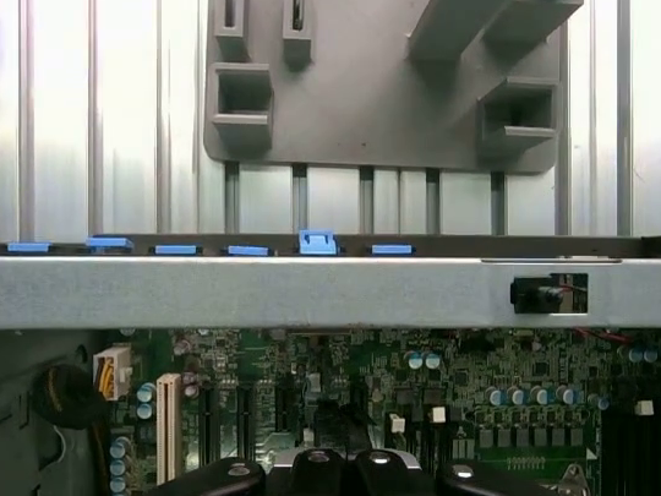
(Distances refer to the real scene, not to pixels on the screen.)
Next, the distance between the spot at 218,478 and the spot at 545,6. -> ~276 mm
I want to know how far the spot at 288,162 is from the camera. -> ~283 mm
Distance of the spot at 63,221 from the lens? -> ~274 mm
What distance separates the spot at 39,65 from the spot at 578,69? -> ~323 mm
Could you estimate how far the spot at 545,6 is from the camera? -> ~261 mm
Say the depth of the spot at 218,478. -> ~95 mm
Looking at this photo, what's the depth of the spot at 544,412? -> ~269 mm
